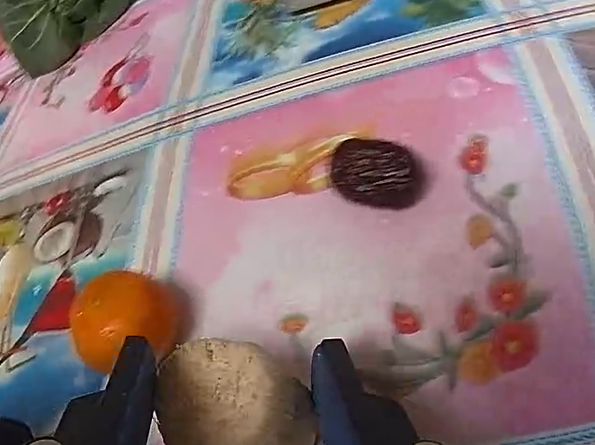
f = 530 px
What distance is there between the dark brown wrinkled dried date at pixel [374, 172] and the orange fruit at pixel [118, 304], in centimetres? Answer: My estimate is 8.1 cm.
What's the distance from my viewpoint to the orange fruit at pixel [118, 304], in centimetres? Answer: Approximately 14.9 cm.
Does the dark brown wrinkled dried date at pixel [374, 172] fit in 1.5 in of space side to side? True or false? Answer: True.
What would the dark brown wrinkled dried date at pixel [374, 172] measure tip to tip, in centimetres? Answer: About 2.7 cm, I think.
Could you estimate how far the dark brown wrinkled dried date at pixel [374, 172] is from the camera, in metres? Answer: It's 0.143 m away.
